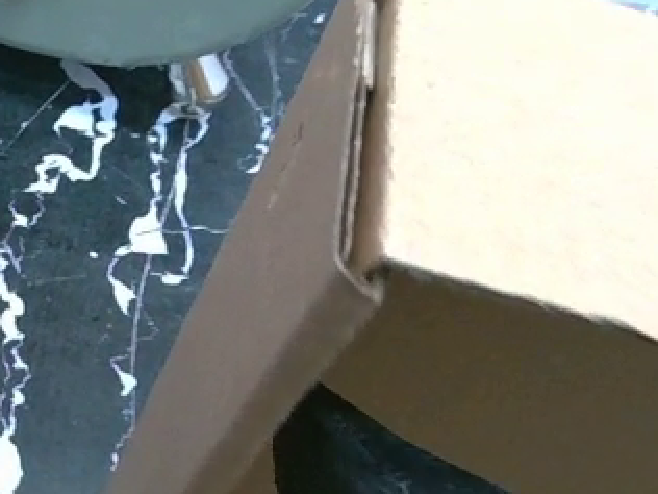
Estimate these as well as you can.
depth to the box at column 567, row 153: 12 cm.
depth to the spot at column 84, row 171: 33 cm.
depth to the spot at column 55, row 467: 25 cm.
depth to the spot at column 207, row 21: 32 cm.
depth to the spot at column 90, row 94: 35 cm.
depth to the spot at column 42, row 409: 26 cm.
